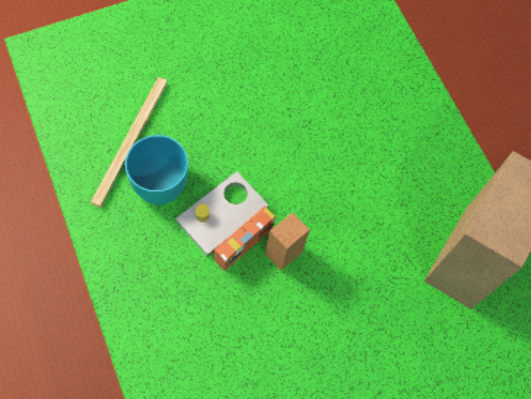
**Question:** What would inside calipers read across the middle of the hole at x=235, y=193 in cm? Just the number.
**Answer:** 3.6

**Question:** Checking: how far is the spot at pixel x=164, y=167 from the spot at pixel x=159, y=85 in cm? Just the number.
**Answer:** 14.2

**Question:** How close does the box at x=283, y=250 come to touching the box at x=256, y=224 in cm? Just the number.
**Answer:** 2.0

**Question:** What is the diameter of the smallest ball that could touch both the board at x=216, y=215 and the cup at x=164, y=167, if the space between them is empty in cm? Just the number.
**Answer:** 2.5

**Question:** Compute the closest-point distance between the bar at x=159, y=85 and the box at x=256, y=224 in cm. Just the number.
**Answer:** 18.7

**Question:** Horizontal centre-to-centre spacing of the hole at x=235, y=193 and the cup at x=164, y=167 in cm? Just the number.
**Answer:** 11.7

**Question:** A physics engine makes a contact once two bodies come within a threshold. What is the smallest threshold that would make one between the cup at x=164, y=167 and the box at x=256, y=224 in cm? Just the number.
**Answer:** 10.2

